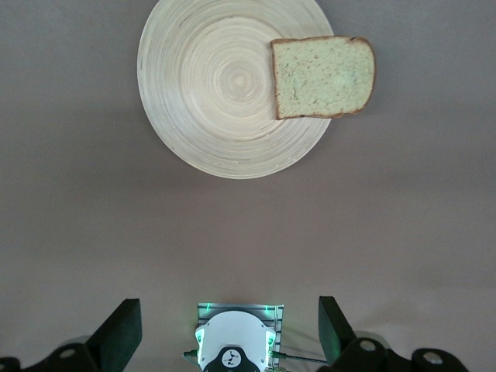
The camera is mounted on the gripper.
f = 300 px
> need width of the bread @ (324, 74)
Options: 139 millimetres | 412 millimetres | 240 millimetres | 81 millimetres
139 millimetres
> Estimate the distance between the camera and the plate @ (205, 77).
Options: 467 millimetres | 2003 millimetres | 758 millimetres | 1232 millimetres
467 millimetres
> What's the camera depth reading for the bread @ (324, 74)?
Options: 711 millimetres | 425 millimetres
425 millimetres
